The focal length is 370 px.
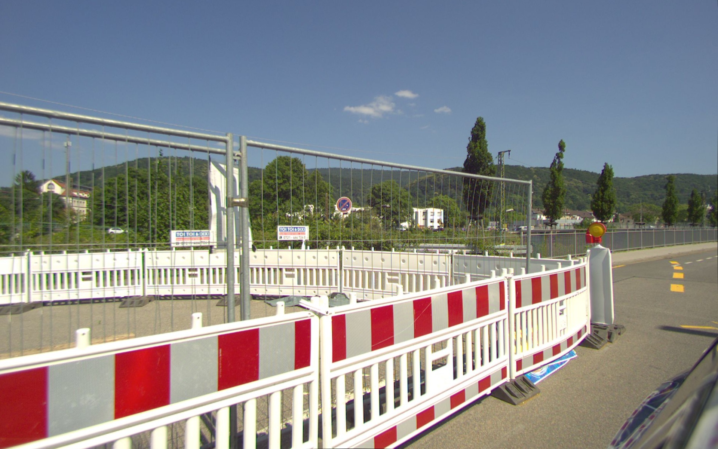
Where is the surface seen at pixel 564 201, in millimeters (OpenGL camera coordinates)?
(11495, 985, -20317)

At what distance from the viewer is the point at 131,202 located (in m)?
14.1

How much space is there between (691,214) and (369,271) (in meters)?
45.1

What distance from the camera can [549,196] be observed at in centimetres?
2059

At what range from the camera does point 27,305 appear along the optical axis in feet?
23.8

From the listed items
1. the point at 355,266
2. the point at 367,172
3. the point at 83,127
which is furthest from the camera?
the point at 355,266

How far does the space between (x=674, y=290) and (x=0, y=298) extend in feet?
47.8

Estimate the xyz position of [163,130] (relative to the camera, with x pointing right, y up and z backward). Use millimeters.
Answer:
(-1027, 469, -2003)

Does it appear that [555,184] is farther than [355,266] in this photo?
Yes

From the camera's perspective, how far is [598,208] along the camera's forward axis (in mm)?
24815

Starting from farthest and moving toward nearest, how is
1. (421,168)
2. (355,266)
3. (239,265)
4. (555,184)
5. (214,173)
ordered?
(555,184)
(239,265)
(355,266)
(421,168)
(214,173)

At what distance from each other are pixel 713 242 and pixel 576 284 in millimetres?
31206

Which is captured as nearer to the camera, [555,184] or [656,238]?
[555,184]

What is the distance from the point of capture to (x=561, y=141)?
20.7 meters

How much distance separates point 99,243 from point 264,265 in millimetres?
6030

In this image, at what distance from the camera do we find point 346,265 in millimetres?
7333

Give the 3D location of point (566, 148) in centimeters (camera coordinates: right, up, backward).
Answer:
(1177, 384, -2060)

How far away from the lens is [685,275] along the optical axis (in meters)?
11.2

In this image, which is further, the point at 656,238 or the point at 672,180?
the point at 672,180

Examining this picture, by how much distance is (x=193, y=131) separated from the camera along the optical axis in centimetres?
211

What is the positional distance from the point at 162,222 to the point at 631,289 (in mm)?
14892

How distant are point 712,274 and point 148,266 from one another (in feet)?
51.1

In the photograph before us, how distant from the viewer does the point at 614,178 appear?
972 inches
